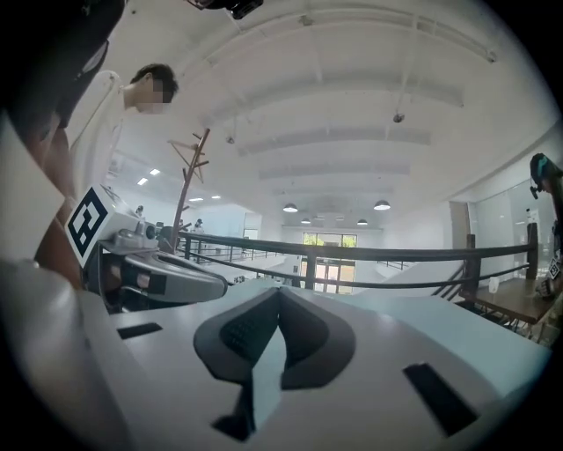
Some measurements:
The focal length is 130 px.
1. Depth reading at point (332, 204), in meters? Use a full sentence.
From the lens, point (332, 204) is about 5.70 meters away.
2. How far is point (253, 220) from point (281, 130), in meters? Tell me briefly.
Straight-line distance, point (253, 220) to point (281, 130): 3.91 meters.
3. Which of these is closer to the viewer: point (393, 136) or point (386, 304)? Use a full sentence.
Between point (393, 136) and point (386, 304), the one that comes first in depth is point (386, 304).
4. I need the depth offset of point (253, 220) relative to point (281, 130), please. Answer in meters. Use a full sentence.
Point (253, 220) is farther from the camera than point (281, 130) by 2.98 meters.
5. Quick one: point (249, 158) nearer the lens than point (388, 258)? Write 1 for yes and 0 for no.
0
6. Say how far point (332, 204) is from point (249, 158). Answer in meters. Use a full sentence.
The distance from point (332, 204) to point (249, 158) is 3.91 meters.
